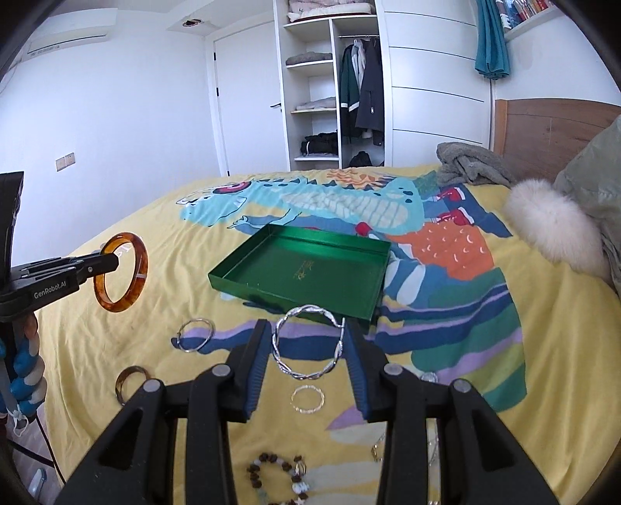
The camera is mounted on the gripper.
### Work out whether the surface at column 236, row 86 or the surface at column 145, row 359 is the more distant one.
the surface at column 236, row 86

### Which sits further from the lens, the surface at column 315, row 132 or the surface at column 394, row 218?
the surface at column 315, row 132

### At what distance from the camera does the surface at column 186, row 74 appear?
1.63 m

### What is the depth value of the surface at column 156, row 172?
1.75 m

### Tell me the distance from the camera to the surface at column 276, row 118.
2.00 m

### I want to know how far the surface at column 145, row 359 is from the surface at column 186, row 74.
2.66 m

